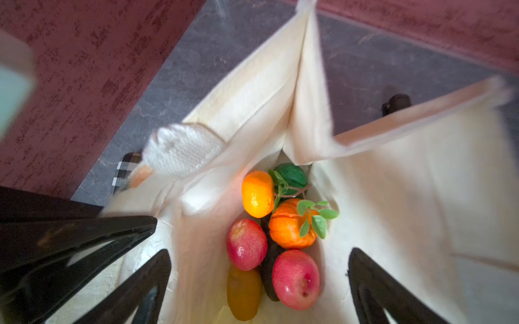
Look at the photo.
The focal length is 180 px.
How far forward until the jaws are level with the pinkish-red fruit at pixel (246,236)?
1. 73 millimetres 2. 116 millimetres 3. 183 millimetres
2.
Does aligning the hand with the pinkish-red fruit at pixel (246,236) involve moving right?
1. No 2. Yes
1.
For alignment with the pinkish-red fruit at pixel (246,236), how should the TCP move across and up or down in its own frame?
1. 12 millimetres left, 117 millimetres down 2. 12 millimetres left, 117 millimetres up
1.
